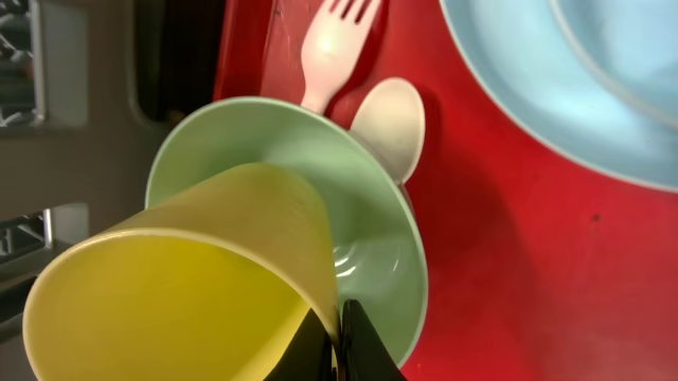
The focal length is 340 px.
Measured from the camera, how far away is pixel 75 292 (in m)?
0.088

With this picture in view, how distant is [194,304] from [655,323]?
17.9cm

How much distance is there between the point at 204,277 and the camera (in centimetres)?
12.2

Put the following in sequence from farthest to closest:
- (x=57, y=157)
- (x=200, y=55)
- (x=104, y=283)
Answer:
(x=200, y=55) > (x=57, y=157) > (x=104, y=283)

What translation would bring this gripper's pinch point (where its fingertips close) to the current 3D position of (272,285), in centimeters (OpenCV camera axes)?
(-2.4, 0.2, 3.8)

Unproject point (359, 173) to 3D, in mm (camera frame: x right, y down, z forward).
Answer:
(10, -7, 139)

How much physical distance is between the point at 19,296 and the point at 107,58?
0.379ft

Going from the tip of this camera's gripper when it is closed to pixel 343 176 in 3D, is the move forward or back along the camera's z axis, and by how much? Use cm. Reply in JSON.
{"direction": "forward", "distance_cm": 4.9}

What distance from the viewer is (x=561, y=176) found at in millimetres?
135

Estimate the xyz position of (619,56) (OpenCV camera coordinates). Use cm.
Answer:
(9.6, -4.5, 11.6)

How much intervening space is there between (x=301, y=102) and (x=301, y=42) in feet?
0.086

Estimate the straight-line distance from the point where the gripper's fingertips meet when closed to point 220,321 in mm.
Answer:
47

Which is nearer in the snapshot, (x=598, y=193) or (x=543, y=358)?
(x=598, y=193)

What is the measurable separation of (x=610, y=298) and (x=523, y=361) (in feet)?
0.158

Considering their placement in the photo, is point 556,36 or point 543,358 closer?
point 556,36

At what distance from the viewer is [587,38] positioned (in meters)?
0.117

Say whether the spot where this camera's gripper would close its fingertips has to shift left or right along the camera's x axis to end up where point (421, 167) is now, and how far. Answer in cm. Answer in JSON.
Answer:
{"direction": "right", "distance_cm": 3.8}

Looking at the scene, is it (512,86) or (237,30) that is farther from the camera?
(237,30)

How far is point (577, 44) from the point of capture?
118mm

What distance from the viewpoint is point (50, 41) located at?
0.411ft

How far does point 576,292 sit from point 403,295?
0.078 meters

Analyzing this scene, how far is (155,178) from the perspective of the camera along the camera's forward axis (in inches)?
5.28

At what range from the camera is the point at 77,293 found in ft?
0.290

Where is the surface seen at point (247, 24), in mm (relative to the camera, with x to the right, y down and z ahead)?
(-40, -75, 155)

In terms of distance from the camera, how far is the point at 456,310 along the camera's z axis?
0.543 feet

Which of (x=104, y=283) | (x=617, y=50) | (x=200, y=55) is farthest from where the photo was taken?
(x=200, y=55)
